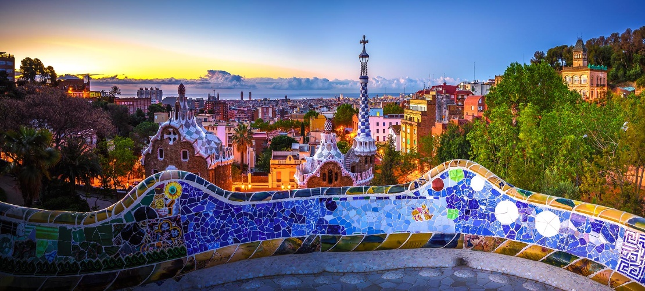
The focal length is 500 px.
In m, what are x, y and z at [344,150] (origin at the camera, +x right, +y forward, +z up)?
(2.19, 50.38, -0.50)

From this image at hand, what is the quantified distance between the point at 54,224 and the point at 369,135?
16.6 meters

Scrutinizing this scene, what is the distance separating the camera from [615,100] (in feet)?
77.3

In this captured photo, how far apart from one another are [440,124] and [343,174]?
22.8 meters

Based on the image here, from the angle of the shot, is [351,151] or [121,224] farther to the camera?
[351,151]

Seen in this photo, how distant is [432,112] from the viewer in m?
50.7

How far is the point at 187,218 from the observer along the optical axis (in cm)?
623

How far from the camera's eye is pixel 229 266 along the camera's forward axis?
6309 millimetres

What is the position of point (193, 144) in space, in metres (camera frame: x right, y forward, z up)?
(-5.03, 19.53, 0.03)

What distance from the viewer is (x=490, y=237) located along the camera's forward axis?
672 cm

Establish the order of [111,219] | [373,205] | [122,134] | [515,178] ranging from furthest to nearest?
1. [122,134]
2. [515,178]
3. [373,205]
4. [111,219]

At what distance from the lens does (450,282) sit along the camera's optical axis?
6035mm

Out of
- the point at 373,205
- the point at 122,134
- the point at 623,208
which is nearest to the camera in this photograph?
the point at 373,205

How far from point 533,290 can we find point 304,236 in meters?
2.86

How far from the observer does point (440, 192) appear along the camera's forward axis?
698cm

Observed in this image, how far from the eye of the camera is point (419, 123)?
48.4m

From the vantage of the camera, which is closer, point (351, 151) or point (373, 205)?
point (373, 205)

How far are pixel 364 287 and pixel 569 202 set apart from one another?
9.01 feet

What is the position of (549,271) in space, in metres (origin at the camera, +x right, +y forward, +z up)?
(2.76, 6.08, -1.52)

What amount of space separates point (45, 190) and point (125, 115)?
95.7 ft

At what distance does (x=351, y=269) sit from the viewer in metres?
6.43

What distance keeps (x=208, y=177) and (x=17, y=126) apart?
885cm

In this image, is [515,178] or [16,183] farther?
[16,183]
